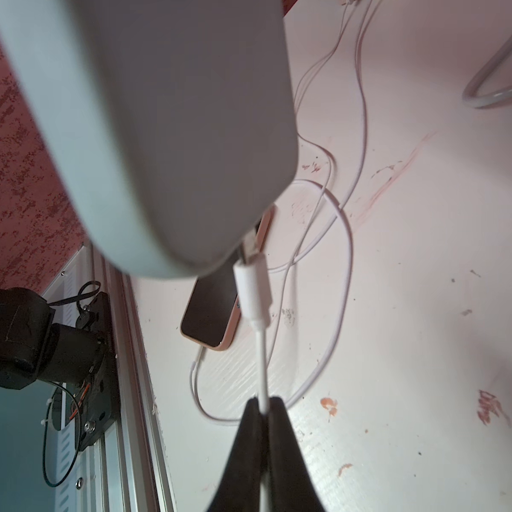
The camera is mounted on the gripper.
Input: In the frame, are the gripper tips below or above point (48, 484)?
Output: Above.
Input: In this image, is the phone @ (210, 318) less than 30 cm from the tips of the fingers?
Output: Yes.
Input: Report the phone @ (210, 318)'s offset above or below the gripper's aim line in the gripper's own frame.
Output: Down: 9.9 cm.
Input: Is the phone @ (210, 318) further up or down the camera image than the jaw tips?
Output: Up.
